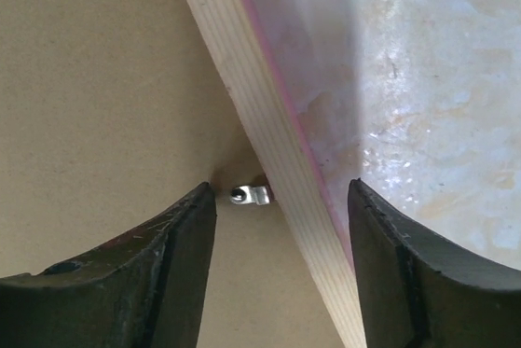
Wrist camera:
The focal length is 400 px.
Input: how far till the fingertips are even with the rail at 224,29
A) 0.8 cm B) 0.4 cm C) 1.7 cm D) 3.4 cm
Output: D
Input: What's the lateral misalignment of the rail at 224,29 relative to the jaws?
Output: 1.9 cm to the left
